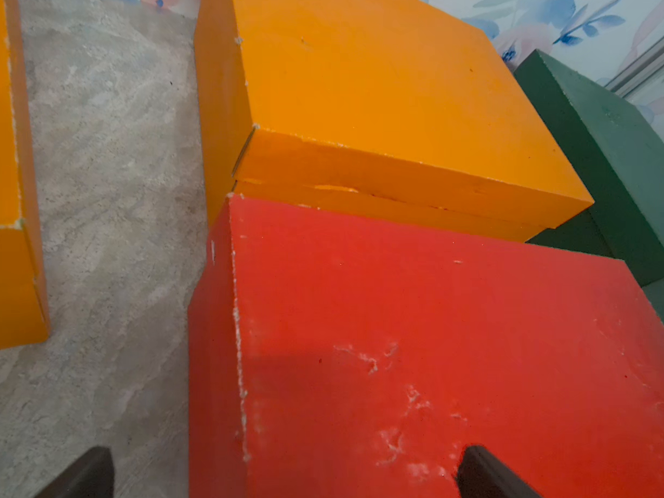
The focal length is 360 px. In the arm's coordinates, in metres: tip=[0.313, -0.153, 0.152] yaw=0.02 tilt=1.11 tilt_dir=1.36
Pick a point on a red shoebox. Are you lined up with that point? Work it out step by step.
Red shoebox: at (385, 343)
Spot straight below the gripper: (255, 470)
Offset right in the image: about 0.058 m
Offset up in the image: about 0.048 m
Image right, in the arm's axes = (cos(yaw), sin(yaw)) = (cos(0.02), sin(0.02)) = (1.000, 0.020)
Image up, in the arm's axes = (-sin(yaw), cos(yaw)) = (-0.020, 1.000)
Move = offset right * image right + offset up * image up = 0.058 * (1.000, 0.020) + 0.048 * (-0.020, 1.000) = (0.057, 0.049) m
Goal = tip + move = (0.313, -0.153) + (0.057, 0.049) = (0.370, -0.104) m
Length of the move = sqrt(0.057^2 + 0.049^2) = 0.075 m
Lined up (within 0.02 m)? 0.075 >= 0.02, so no
